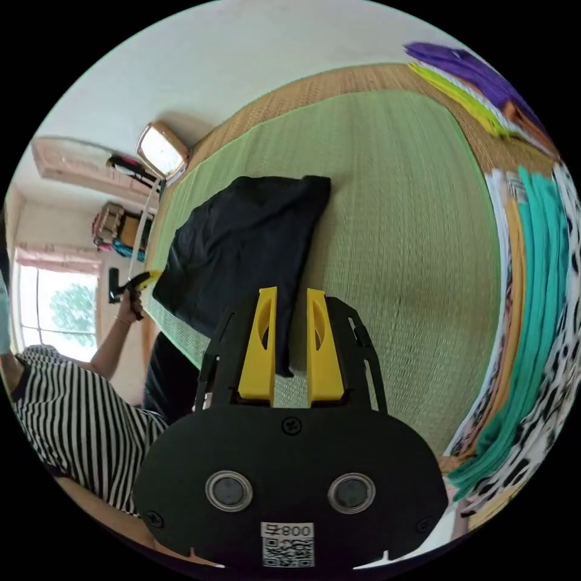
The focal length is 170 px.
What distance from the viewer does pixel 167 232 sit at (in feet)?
2.460

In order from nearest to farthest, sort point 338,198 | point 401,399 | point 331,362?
point 331,362 < point 401,399 < point 338,198

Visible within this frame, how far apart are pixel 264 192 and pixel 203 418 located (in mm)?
394

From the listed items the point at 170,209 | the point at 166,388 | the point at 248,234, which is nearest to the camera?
the point at 248,234

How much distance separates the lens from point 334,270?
0.810 feet

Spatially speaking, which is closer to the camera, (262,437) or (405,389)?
(262,437)

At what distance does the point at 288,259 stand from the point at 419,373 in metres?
0.256

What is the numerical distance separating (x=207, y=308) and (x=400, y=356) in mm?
427

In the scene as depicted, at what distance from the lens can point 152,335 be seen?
8.929 feet

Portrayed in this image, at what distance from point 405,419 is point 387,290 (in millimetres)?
185

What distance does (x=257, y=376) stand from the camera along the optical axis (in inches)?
2.56

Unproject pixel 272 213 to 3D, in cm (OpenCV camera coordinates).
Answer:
(-3.3, -15.9, 31.1)

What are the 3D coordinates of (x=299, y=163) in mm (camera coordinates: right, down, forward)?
(21, -286, 307)

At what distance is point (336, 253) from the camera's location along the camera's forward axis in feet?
0.812

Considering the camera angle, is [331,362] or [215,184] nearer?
[331,362]

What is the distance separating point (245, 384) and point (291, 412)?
0.075 ft

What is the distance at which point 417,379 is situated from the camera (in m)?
0.166

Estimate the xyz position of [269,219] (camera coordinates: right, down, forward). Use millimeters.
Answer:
(-40, -147, 316)

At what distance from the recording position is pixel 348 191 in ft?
0.801

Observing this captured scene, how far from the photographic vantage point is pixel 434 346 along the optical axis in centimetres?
16.2

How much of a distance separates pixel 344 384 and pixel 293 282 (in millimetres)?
212

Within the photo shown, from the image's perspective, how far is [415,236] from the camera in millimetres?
187
